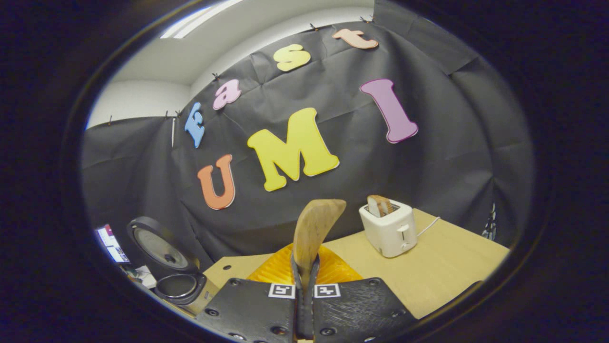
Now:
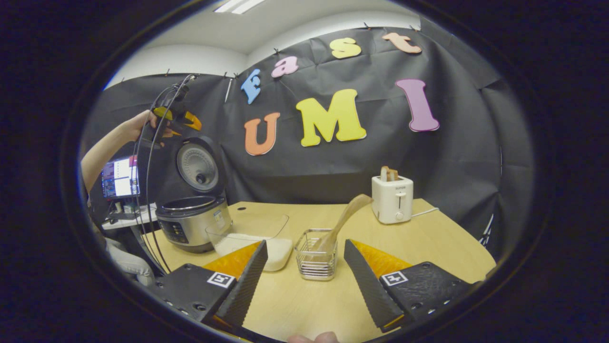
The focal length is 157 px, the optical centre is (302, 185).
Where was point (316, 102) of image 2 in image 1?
[269, 134]
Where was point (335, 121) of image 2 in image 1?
[298, 153]
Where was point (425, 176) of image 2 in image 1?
[413, 184]
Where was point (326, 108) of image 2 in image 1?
[284, 139]
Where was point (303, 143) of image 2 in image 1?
[267, 187]
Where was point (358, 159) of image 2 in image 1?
[337, 192]
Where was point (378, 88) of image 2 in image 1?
[340, 100]
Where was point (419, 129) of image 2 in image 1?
[399, 139]
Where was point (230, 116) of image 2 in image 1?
[181, 165]
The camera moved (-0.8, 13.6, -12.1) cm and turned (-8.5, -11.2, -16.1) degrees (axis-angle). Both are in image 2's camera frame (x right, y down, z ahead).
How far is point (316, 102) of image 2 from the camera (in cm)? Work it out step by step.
In image 1: (269, 134)
Lens distortion: too large to triangulate
Depth by eye ~ 75.2 cm
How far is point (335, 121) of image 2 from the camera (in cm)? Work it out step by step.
In image 1: (298, 153)
Lens distortion: too large to triangulate
Depth by eye ~ 71.2 cm
